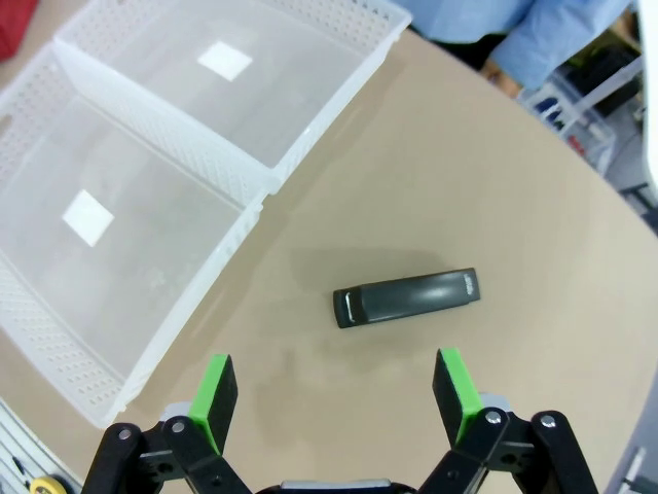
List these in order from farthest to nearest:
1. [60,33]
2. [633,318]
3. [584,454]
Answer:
[633,318] → [584,454] → [60,33]

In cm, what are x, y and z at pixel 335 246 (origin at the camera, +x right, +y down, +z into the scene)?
(0.5, -0.7, 32.1)

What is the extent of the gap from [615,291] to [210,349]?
0.443 meters

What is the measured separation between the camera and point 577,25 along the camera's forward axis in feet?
1.035

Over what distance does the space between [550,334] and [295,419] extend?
0.862 feet

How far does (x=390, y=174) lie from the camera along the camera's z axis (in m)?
0.339

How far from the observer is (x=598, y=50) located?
1239mm

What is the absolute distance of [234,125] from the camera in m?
0.329

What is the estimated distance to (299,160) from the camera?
12.22 inches

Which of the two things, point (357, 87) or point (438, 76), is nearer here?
point (357, 87)

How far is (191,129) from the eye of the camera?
25.0 cm

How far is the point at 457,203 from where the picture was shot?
342 millimetres

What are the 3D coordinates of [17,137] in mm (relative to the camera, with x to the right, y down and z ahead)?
(-321, -121, 272)

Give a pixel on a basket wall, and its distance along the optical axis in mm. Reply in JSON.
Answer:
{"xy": [196, 297], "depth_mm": 236}

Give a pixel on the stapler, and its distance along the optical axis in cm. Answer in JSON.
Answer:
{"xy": [405, 297], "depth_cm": 26.6}

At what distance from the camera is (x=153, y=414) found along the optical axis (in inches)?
10.85

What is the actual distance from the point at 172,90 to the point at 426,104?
0.860 feet

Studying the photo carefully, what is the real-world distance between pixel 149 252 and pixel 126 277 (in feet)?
0.100

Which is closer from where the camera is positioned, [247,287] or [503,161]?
[247,287]
